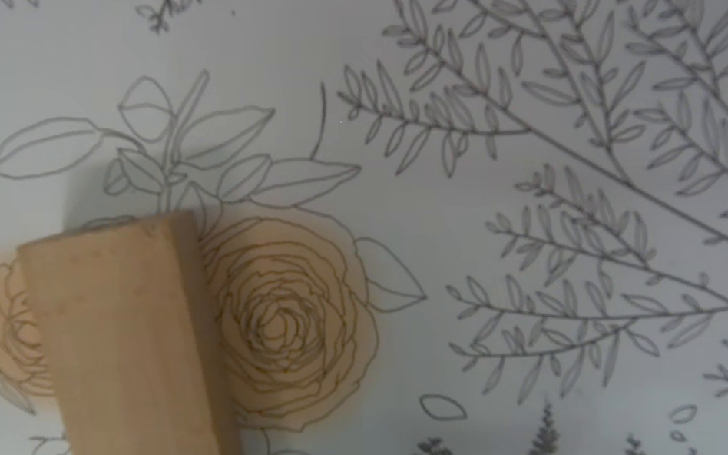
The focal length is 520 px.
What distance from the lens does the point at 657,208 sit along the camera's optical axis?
9.9 centimetres

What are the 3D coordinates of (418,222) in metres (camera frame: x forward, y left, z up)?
(0.095, -0.010, 0.001)

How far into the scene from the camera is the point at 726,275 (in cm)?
10.1

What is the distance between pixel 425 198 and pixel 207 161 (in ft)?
0.129

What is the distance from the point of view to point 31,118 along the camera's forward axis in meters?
0.086

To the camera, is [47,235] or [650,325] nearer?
[47,235]

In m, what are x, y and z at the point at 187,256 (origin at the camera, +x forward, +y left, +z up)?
(0.084, 0.030, -0.005)

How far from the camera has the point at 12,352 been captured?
3.58 inches

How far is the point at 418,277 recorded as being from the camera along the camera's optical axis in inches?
3.78

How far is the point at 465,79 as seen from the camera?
0.092 metres

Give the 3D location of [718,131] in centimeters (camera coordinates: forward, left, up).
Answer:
(9.8, -6.2, 1.5)

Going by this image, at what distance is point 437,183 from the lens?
0.094 metres

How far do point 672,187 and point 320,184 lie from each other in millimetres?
63

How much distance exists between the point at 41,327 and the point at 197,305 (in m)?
0.025

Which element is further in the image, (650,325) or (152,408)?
(650,325)

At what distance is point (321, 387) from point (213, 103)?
0.053m

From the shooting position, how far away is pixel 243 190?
9.1 cm

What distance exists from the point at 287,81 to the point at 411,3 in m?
0.024

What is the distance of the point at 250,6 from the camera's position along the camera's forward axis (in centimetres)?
8.7

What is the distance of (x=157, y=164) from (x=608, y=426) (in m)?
0.097
